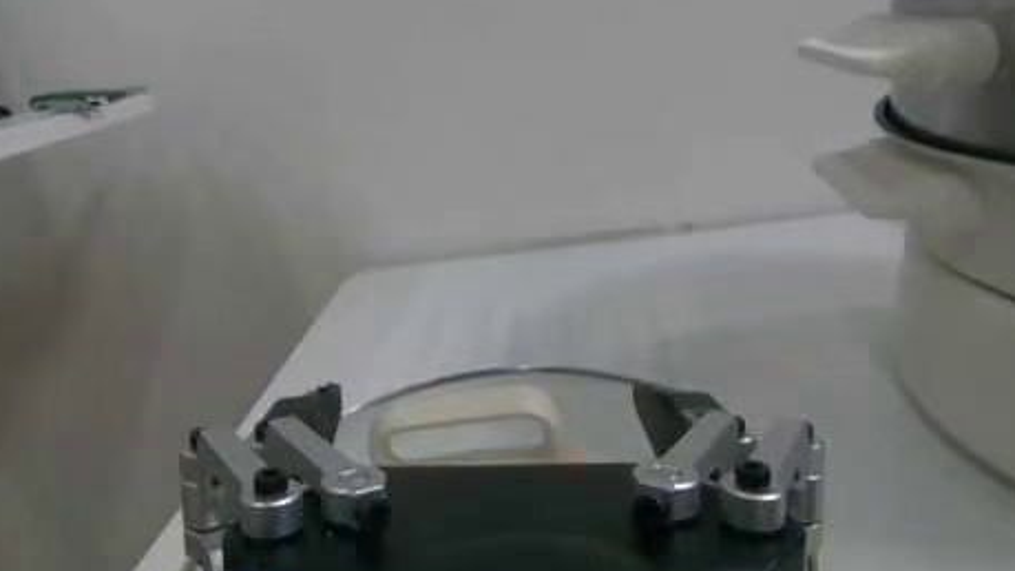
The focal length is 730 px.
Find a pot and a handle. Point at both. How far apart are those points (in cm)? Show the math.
Pot: pixel (1007, 47), depth ≈ 25.4 cm
Handle: pixel (938, 54), depth ≈ 26.5 cm
Difference across the image ≈ 1.7 cm
Depth difference = 26.5 - 25.4 = 1.1 cm
Total distance = √(difference across the image² + depth difference²) = √(1.7² + 1.1²) = 2.0 cm
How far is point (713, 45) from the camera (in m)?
0.622
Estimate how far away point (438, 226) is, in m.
0.708
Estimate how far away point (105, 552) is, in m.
0.896
